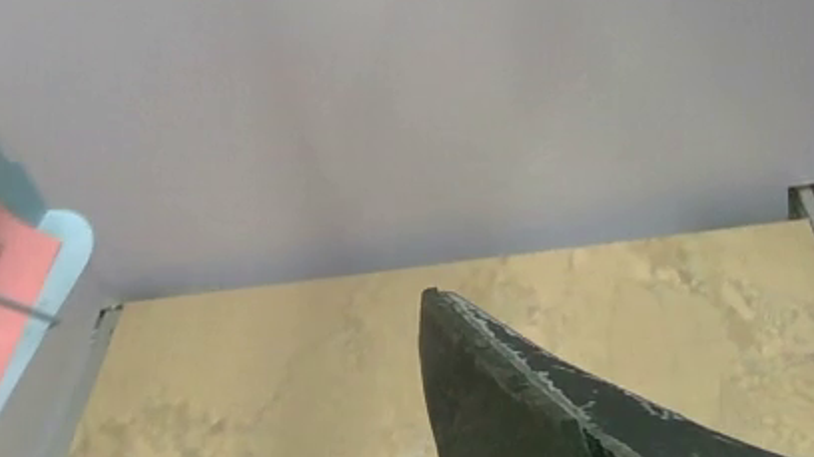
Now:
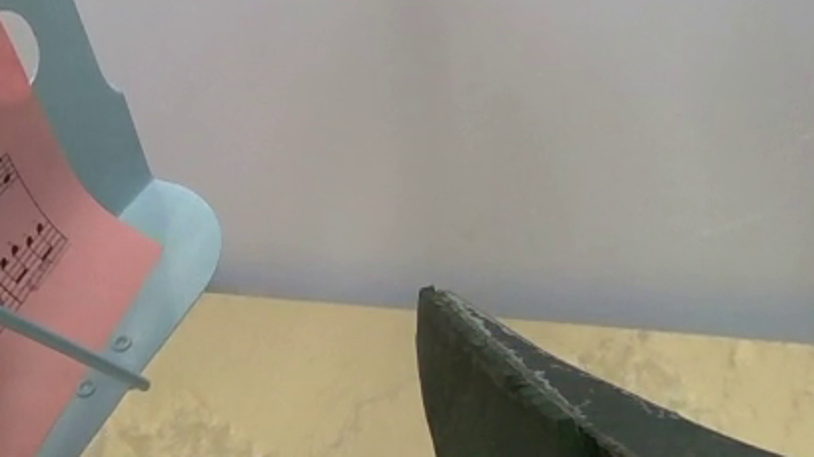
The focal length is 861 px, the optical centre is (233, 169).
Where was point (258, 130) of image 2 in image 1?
[166, 156]
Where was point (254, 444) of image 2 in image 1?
[210, 411]
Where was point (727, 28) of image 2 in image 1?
[498, 11]
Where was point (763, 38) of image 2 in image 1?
[526, 14]
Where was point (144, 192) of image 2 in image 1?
[50, 219]
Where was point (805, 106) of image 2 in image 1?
[571, 59]
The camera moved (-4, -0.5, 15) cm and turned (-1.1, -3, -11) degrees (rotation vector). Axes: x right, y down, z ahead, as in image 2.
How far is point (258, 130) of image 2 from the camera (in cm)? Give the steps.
Match in image 1: (166, 156)
Lens distortion: small
With the camera's turn undone = (166, 156) rotated by (1.1, 3, 11) degrees = (216, 131)
Parallax in x = 216 - 258 = -42 px
Pixels from centre = 216 - 233 = -17 px
Depth = (focal length * move right - pixels from centre * move ahead) / parallax = (861 * (-4) - (-17) * 15) / (-42) = (-3444 - (-255)) / (-42) = -3189 / (-42) = 75.9 cm
